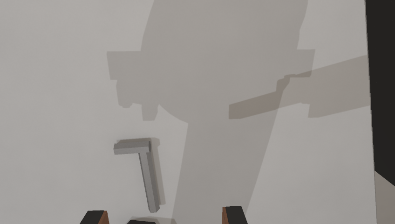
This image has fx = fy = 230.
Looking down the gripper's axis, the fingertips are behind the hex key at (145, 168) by 6.2 cm.
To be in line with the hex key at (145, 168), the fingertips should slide 2.0 cm left.
